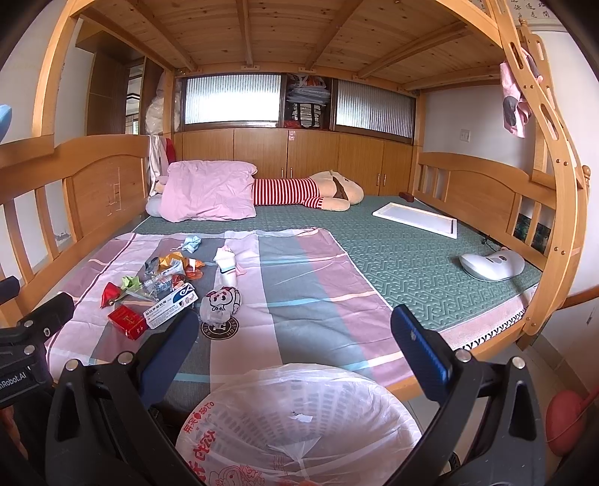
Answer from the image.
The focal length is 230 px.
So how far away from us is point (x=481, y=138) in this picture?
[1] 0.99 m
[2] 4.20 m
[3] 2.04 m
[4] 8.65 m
[1] 0.99 m
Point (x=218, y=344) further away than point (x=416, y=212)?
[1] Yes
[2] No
[2] No
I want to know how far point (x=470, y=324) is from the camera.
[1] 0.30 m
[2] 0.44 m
[2] 0.44 m
